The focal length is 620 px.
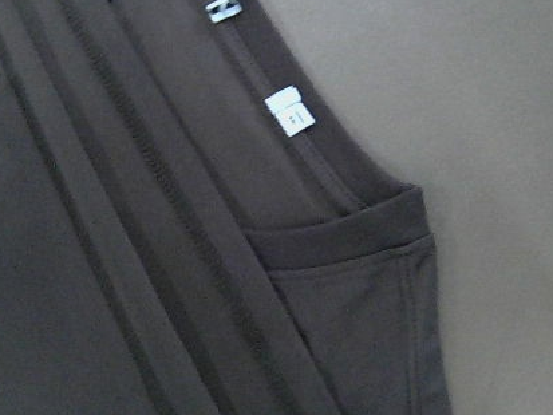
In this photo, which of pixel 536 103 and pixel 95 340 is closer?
pixel 536 103

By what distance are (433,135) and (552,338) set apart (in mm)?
87

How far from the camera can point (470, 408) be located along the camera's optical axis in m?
0.232

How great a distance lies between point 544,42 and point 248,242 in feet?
0.453

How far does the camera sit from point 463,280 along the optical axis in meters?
0.237

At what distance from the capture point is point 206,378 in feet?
0.824

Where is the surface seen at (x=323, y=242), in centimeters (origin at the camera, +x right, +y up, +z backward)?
(1.9, -1.4, -24.6)

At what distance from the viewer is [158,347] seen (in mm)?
256

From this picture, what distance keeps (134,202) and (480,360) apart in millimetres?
153

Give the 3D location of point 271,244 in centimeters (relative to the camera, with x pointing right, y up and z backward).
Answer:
(-0.2, -1.5, -25.1)

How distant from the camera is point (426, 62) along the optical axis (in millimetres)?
247

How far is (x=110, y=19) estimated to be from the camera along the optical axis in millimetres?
274

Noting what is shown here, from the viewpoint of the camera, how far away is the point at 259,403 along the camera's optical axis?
0.806 ft

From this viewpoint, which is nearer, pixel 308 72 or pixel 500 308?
pixel 500 308

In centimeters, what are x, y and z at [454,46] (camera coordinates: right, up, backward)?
(7.0, 6.3, -24.6)

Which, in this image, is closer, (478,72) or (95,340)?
(478,72)

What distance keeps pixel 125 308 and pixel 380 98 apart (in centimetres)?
13.7

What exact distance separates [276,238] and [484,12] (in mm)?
120

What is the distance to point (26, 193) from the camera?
0.276 metres

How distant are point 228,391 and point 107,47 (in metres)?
0.157

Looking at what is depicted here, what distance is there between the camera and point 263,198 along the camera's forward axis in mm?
254
